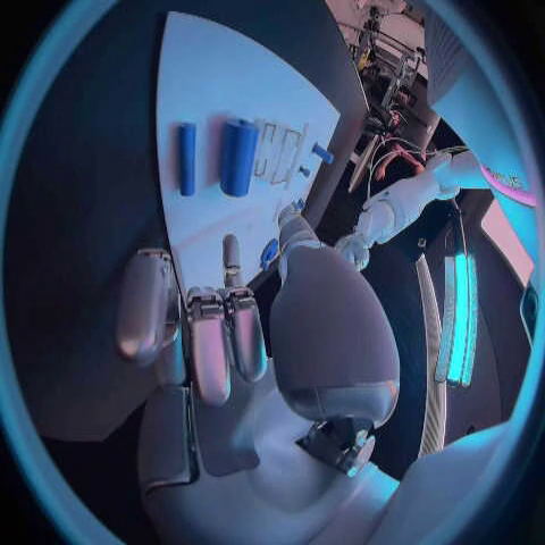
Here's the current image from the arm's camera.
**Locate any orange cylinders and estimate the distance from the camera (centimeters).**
I'd need a view that shows the orange cylinders, and this one doesn't.

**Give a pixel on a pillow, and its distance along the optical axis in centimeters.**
I can't tell, because I don't see any pillow.

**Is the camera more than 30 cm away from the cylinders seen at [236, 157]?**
no

